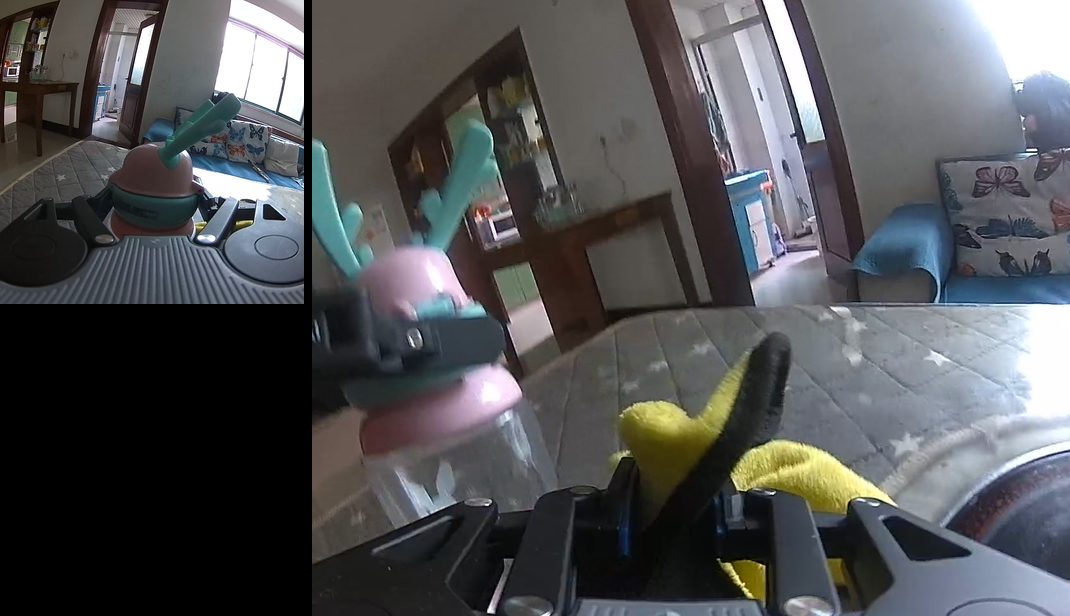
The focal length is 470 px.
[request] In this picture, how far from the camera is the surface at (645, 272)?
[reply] 2.75 m
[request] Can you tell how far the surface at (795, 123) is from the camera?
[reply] 2.79 m
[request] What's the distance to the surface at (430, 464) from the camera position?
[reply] 0.13 m
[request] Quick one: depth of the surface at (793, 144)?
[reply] 3.92 m
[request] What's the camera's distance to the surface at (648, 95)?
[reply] 2.36 m
